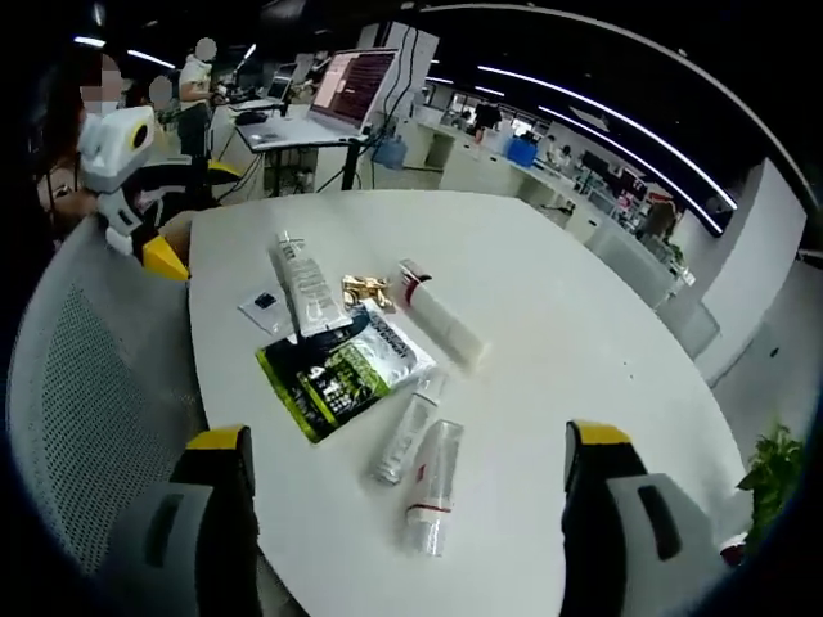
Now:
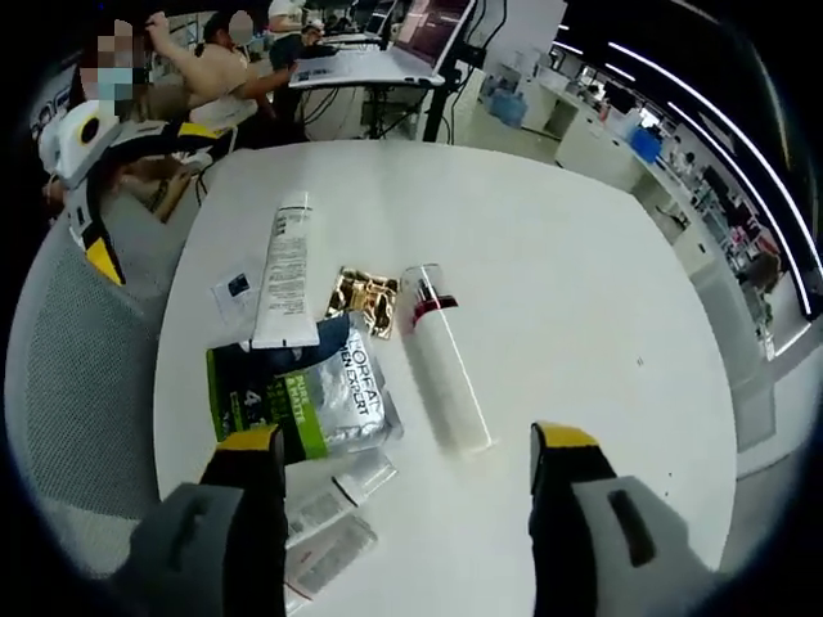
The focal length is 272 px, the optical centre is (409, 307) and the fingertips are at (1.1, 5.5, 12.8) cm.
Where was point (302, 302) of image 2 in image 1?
[330, 298]
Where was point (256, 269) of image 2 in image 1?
[274, 287]
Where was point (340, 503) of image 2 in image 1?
[426, 407]
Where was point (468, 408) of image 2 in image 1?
[465, 332]
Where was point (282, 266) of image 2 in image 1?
[305, 277]
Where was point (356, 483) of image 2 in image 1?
[431, 390]
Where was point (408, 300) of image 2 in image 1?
[397, 287]
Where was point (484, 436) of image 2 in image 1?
[481, 344]
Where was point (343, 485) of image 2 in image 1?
[424, 394]
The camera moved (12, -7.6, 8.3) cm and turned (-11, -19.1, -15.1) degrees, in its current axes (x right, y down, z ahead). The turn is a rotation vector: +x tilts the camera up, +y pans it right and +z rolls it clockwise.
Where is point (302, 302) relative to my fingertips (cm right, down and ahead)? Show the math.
In image 1: (330, 298)
Lens distortion: small
Corrected for the turn = (330, 298) rotated by (11, 19.1, 15.1) degrees = (433, 238)
Disparity in x = 433 - 302 = 131 px
Pixels from centre = 433 - 409 = 24 px
Depth = (focal length × move right - pixels from centre × move ahead) / disparity = (272 × 12 - 24 × 8.3) / 131 = (3264 - 199.2) / 131 = 3064.8 / 131 = 23.4 cm
Right of the camera ≈ -9.7 cm
Down from the camera ≈ -0.5 cm
From the fingertips = (right, down, depth) - fingertips = (-9.7, -0.5, 23.4) - (1.1, 5.5, 12.8) = (-10.8, -6.0, 10.6) cm
Between the fingers? no
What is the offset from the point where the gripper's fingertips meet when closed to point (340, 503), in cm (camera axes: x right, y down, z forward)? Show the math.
In image 1: (426, 407)
Lens distortion: too large to triangulate
Estimated depth ≈ 14.3 cm
Right of the camera ≈ -4.6 cm
Down from the camera ≈ 13.1 cm
From the fingertips = (right, down, depth) - fingertips = (-4.6, 13.1, 14.3) - (1.1, 5.5, 12.8) = (-5.7, 7.6, 1.5) cm
Between the fingers? no
